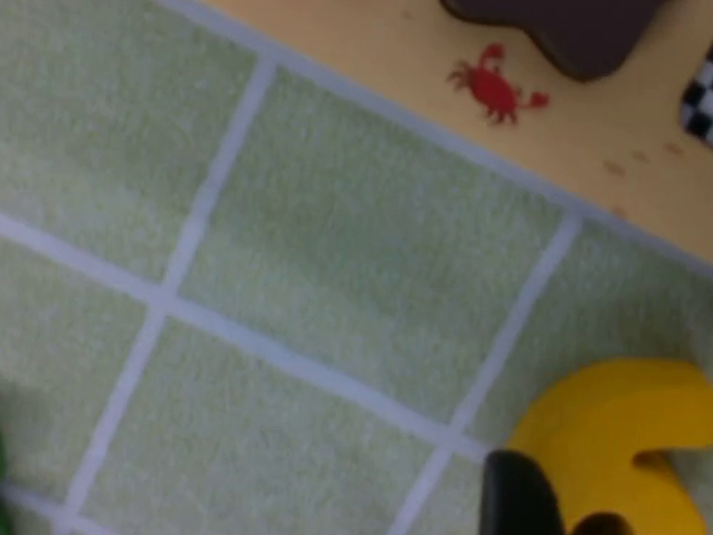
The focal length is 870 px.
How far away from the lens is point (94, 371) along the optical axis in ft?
0.467

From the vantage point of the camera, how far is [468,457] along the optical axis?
0.144 m

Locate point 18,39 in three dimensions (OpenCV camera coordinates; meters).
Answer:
(-0.051, -0.034, 0.130)

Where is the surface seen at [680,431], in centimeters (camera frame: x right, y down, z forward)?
(4.7, 2.4, 12.9)

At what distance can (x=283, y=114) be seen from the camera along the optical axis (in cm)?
13.2

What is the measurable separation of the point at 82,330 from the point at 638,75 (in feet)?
0.307

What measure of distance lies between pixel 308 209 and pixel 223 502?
0.172 feet

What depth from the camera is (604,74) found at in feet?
0.395

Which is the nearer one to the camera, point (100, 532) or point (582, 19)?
point (582, 19)

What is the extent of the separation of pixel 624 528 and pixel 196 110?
91 millimetres

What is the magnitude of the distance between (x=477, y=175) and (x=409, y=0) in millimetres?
27

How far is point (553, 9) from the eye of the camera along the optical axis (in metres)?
0.117

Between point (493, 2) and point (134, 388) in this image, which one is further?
point (134, 388)

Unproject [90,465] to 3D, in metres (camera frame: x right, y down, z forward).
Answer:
(-0.045, 0.033, 0.146)

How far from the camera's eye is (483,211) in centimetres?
13.4

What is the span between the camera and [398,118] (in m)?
0.131

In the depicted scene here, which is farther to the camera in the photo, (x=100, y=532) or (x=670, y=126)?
(x=100, y=532)

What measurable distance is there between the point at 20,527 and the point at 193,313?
0.050 metres

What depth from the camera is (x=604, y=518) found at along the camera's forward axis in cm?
13.9

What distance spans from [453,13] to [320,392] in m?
0.062

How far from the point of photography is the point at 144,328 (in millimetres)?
140
